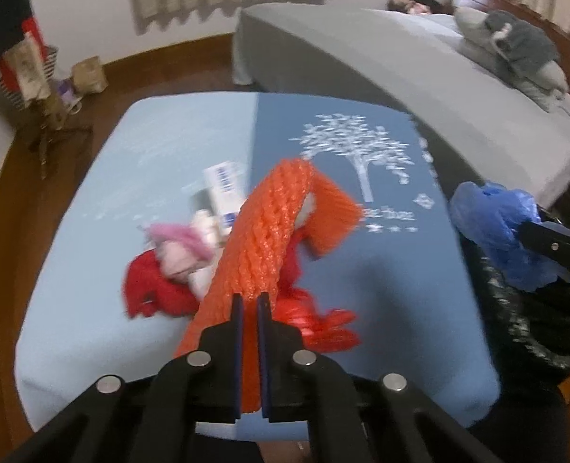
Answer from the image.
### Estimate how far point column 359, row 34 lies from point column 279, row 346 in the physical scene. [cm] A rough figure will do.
about 142 cm

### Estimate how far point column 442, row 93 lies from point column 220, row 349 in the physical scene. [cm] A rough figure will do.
about 100 cm

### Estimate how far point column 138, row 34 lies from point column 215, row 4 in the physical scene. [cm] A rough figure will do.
about 61 cm

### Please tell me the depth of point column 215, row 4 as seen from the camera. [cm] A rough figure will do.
about 161 cm

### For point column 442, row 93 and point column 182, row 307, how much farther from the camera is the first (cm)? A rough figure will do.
about 52 cm

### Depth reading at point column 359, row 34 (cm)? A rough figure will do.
about 108 cm

